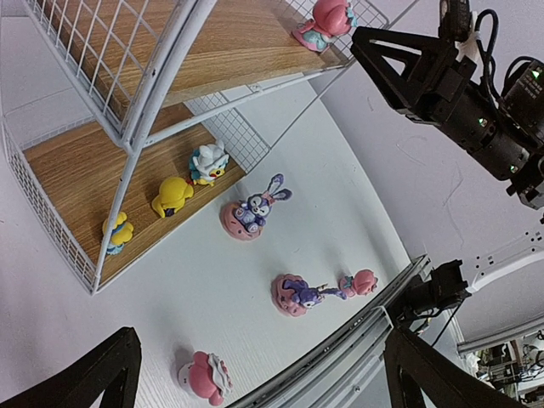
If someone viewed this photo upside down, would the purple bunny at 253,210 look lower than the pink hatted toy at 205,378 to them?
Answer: yes
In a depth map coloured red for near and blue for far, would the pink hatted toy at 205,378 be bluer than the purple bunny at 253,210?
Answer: no
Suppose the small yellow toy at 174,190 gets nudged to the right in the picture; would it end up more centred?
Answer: yes
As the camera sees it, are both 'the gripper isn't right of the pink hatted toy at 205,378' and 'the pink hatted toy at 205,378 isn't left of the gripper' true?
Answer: no
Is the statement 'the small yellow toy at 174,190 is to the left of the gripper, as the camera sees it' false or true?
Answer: true
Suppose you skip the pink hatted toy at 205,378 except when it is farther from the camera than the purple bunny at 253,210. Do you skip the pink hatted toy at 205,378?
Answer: yes
